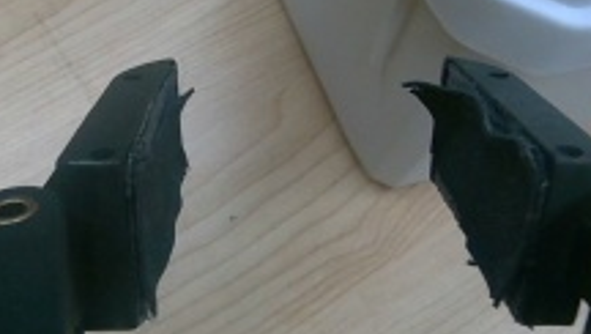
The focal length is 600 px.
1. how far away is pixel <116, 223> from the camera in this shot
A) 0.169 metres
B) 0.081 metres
B
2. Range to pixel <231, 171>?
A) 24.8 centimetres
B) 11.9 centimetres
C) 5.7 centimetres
A
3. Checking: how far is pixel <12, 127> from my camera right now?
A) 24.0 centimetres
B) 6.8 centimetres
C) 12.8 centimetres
A
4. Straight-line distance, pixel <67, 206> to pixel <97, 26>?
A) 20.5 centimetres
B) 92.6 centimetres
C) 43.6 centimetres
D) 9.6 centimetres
A
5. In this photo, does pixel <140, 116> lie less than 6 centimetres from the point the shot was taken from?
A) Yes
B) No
B
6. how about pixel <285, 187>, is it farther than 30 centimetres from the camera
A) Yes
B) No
B
